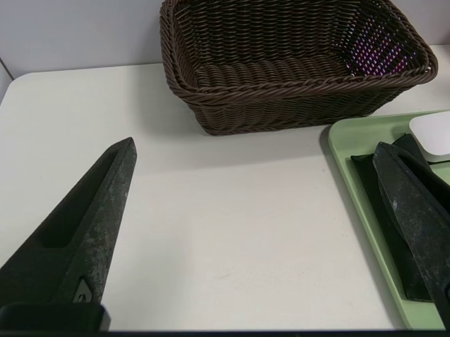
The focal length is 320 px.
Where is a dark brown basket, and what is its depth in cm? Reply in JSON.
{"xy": [290, 57], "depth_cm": 49.3}
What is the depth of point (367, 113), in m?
0.412
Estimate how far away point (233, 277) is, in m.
0.302
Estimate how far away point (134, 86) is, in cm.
46.7
